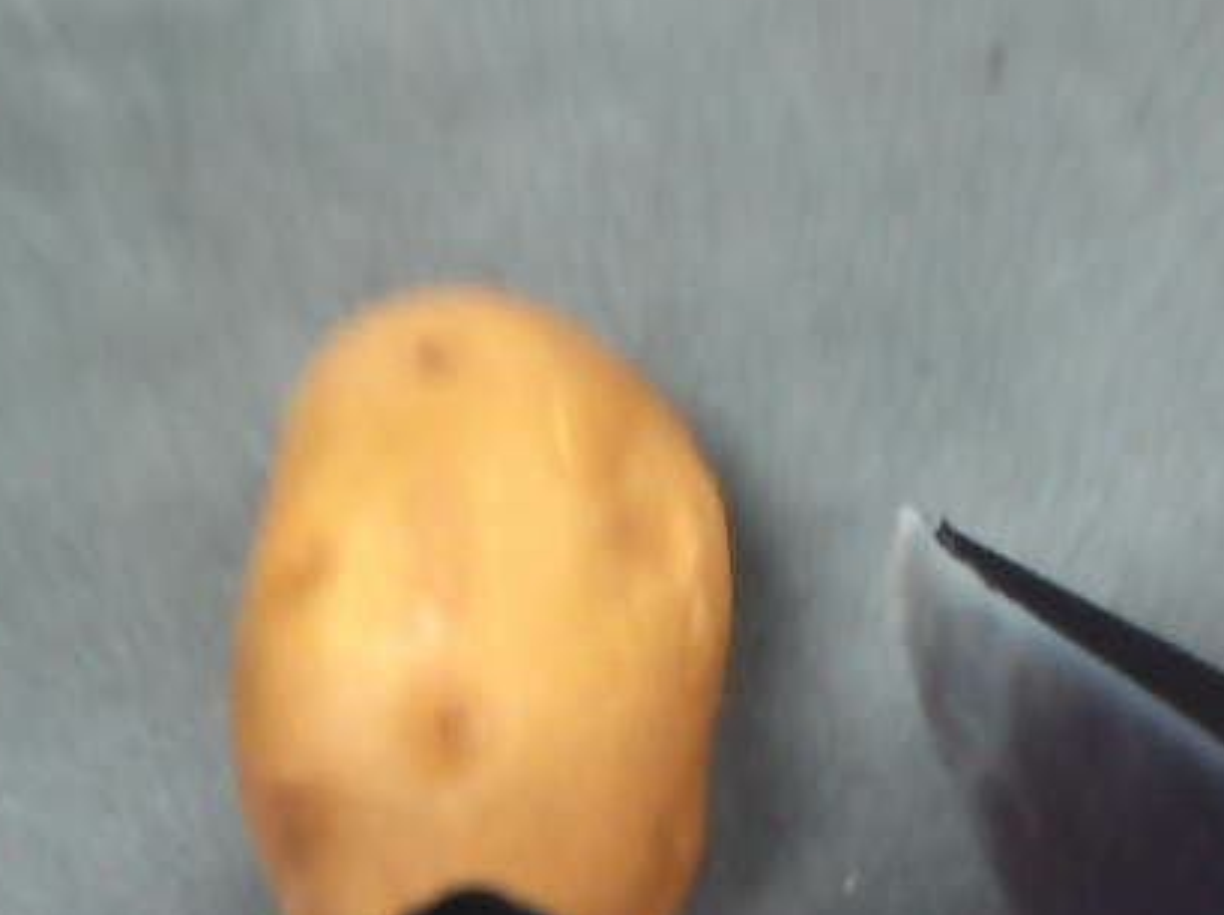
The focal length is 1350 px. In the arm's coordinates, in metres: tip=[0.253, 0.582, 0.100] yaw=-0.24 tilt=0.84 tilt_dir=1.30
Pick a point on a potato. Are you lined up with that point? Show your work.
Potato: at (483, 632)
Where the gripper would land, going straight down: (448, 595)
Gap right in the picture: about 0.004 m
Gap up in the picture: about -0.004 m
Picture right, in the arm's axes = (cos(yaw), sin(yaw)) = (cos(-0.24), sin(-0.24)) = (0.971, -0.238)
Picture up, in the arm's axes = (-sin(yaw), cos(yaw)) = (0.238, 0.971)
Move = gap right * picture right + gap up * picture up = 0.004 * (0.971, -0.238) + (-0.004) * (0.238, 0.971) = (0.003, -0.005) m
Goal = tip + move = (0.253, 0.582) + (0.003, -0.005) = (0.256, 0.577) m
Distance to move = sqrt(0.003^2 + (-0.005)^2) = 0.006 m
Lined up (within 0.02 m)? 0.006 < 0.02, so yes
